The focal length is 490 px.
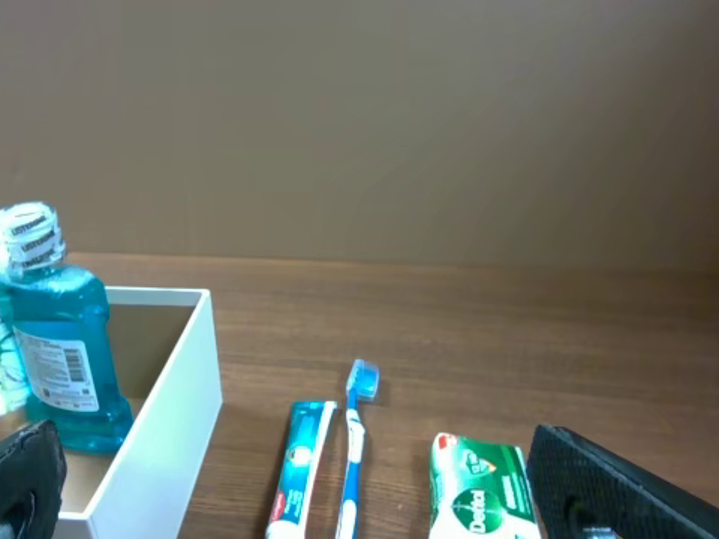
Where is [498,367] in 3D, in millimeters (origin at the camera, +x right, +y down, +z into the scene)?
(121, 87, 443)

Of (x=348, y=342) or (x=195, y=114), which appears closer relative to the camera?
(x=348, y=342)

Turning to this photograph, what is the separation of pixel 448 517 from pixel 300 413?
0.134 m

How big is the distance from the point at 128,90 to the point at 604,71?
52.2 centimetres

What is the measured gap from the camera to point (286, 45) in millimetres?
516

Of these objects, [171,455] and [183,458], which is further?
[183,458]

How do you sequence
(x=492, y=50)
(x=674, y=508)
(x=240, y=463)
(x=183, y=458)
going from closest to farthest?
(x=674, y=508) < (x=183, y=458) < (x=240, y=463) < (x=492, y=50)

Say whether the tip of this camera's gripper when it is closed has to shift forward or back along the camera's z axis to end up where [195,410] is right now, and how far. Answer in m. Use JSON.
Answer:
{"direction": "forward", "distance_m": 0.214}

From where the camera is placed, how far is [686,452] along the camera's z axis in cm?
36.3

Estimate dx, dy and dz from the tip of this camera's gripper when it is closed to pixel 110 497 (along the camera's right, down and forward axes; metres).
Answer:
(-0.092, 0.059, 0.094)

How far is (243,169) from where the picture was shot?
22.88 inches

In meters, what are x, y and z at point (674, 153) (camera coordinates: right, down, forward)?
(0.346, -0.128, 0.572)

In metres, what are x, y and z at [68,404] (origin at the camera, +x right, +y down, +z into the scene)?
(-0.194, 0.091, 0.304)

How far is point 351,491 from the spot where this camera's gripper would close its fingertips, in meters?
0.228

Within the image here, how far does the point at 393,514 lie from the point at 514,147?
423mm

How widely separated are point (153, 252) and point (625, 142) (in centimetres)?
58.8

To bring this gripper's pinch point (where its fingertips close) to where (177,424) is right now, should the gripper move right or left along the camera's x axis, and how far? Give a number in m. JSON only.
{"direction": "left", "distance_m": 0.097}

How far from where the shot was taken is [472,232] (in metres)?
0.618

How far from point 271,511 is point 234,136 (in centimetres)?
41.7

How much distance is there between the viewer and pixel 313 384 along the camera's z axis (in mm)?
409

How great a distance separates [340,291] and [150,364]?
0.253 m

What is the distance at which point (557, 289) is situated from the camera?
1.921 ft

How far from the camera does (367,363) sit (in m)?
0.440

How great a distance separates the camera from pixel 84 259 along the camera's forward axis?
2.010 feet

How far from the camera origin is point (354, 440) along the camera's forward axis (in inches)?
13.24

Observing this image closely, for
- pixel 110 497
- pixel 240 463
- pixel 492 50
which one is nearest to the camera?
pixel 110 497

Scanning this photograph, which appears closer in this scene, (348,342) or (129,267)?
(348,342)
